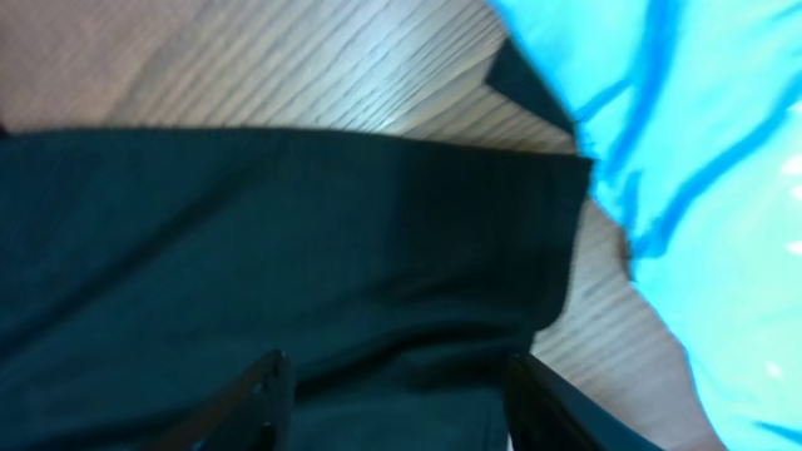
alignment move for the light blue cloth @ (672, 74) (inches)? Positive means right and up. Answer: +5.9, +2.1
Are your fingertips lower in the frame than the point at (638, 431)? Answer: no
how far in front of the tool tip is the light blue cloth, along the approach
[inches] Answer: 6.4
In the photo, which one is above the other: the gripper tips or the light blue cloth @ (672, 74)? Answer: the light blue cloth @ (672, 74)
